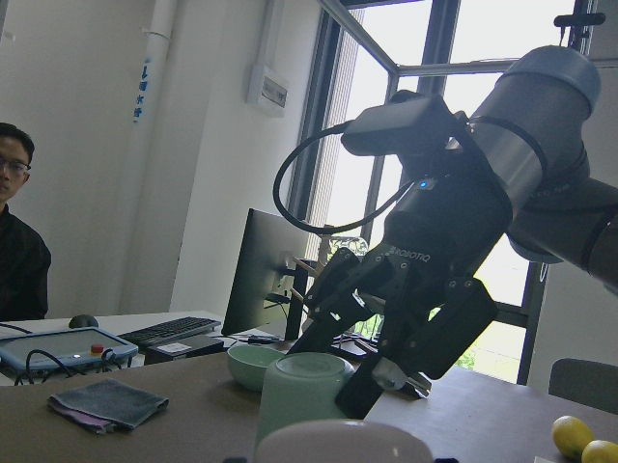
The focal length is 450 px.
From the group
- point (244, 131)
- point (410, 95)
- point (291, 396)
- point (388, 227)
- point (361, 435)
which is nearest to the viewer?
point (361, 435)

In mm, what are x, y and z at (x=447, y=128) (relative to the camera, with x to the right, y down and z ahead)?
(84, -64, 273)

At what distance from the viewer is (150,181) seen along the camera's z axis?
8.547 feet

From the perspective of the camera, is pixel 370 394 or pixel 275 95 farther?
pixel 275 95

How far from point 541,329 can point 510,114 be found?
213.8 centimetres

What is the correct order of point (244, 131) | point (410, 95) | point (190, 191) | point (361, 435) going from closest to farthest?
point (361, 435) → point (410, 95) → point (190, 191) → point (244, 131)

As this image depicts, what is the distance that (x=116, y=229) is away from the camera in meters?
2.570

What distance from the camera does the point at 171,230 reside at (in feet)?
8.216

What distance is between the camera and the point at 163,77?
2.615m

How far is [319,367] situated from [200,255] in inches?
94.68

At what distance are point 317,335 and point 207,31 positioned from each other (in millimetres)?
2576

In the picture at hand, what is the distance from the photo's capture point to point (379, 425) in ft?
0.499

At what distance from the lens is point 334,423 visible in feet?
0.481

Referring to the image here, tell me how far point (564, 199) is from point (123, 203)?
2.534m

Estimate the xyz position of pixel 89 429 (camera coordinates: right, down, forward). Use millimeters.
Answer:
(-290, 258, 589)

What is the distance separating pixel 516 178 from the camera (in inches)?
12.60

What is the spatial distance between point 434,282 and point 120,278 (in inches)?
102.12

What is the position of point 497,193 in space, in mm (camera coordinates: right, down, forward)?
(125, -27, 299)

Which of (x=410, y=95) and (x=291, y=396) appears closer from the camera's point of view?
(x=291, y=396)

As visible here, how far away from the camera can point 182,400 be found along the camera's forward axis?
2.417 feet

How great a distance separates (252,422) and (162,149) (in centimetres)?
217.6

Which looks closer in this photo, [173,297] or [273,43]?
[173,297]

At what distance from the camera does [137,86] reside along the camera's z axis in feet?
8.758
